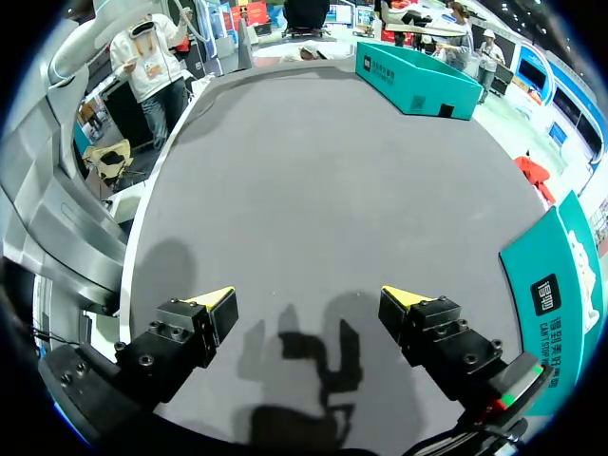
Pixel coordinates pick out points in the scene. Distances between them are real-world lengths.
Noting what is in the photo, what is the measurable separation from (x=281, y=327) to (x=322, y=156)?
0.280 metres

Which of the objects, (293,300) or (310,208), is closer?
(293,300)

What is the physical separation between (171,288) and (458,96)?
0.785 meters

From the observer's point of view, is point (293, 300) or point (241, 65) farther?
point (241, 65)

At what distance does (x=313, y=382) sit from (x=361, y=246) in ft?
0.582

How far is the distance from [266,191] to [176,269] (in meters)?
0.186

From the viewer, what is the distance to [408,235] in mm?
254

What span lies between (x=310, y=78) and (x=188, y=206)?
0.595 m

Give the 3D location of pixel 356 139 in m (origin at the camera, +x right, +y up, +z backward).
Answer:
(0.101, 0.160, -0.371)

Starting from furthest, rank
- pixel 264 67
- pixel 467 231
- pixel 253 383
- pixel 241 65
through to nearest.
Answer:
pixel 241 65 → pixel 264 67 → pixel 467 231 → pixel 253 383

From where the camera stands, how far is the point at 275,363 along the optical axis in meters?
0.180

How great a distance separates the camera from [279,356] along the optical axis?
0.184m

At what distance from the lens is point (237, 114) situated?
464 millimetres

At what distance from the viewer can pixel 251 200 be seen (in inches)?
11.87

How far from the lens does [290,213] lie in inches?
11.21

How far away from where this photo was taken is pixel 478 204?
272mm

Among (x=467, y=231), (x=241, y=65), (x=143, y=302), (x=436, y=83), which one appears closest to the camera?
(x=143, y=302)

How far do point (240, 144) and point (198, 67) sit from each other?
2.398m

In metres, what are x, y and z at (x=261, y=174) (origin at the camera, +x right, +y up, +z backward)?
(-0.075, 0.076, -0.331)

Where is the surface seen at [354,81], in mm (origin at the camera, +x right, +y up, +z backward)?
(169, 479, -565)

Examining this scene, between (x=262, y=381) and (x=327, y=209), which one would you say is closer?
(x=262, y=381)

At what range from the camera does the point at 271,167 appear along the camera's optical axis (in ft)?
1.108

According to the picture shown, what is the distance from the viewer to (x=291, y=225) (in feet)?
0.897
